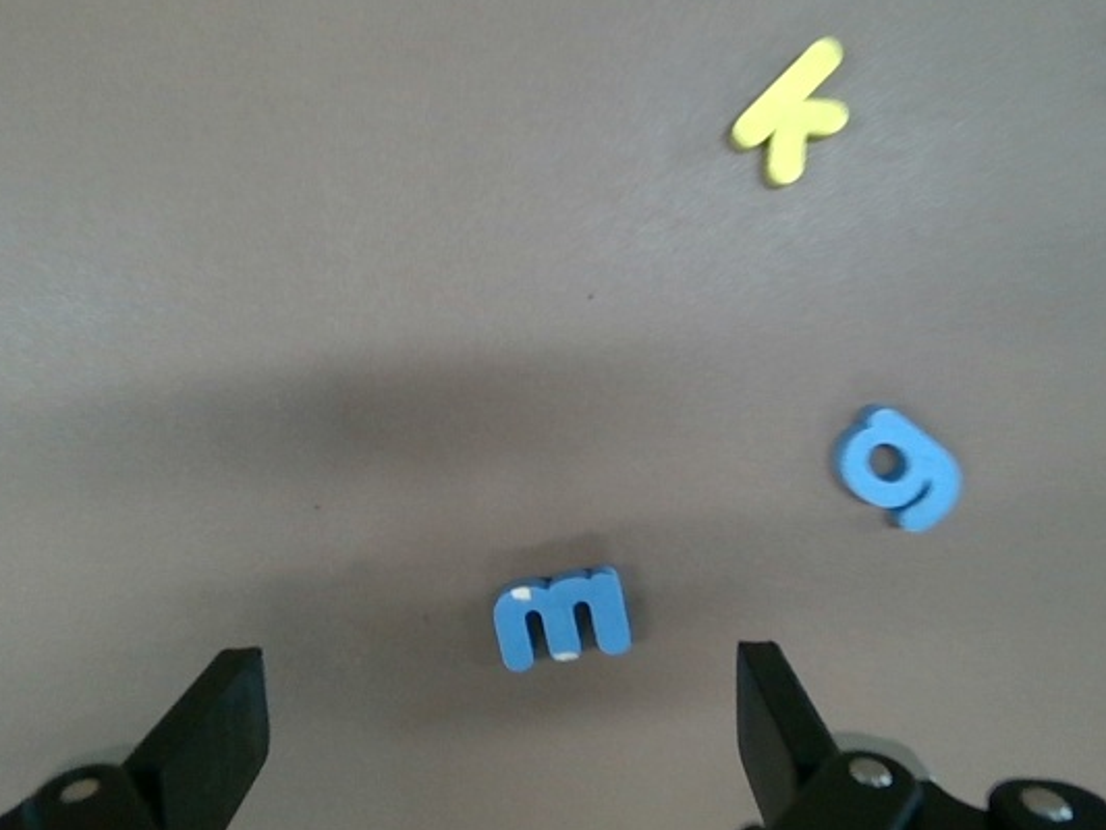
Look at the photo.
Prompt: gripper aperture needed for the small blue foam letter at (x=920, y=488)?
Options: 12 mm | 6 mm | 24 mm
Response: 24 mm

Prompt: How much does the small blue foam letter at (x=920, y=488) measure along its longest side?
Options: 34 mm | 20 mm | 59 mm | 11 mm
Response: 34 mm

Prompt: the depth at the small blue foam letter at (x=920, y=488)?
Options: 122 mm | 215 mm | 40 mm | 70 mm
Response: 215 mm

